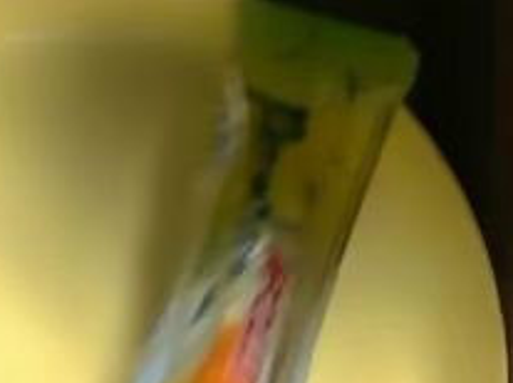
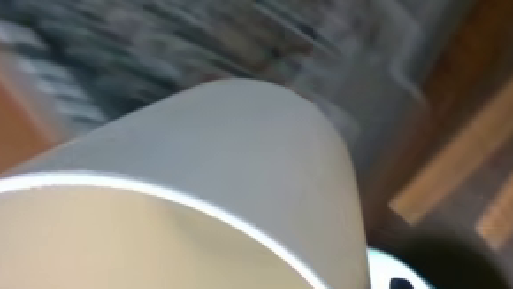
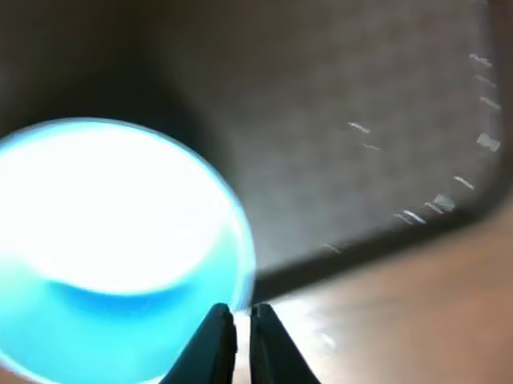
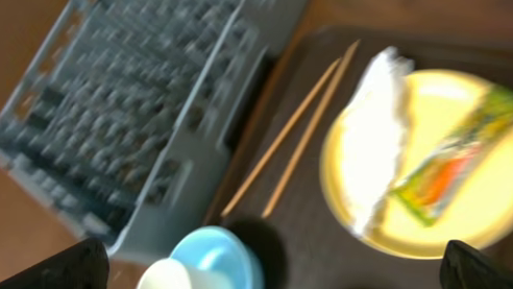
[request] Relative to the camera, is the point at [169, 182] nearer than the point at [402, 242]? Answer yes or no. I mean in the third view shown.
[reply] Yes.
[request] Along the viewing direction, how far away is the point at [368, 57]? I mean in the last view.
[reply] The camera is 15.8 in from the point at [368, 57].
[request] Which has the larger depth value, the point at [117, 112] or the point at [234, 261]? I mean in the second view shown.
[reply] The point at [117, 112] is deeper.
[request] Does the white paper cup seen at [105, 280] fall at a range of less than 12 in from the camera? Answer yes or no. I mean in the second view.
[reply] Yes.
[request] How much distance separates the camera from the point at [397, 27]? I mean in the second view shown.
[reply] It's roughly 12.9 in from the lens.
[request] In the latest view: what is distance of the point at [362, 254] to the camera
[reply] Looks like 12.9 in.
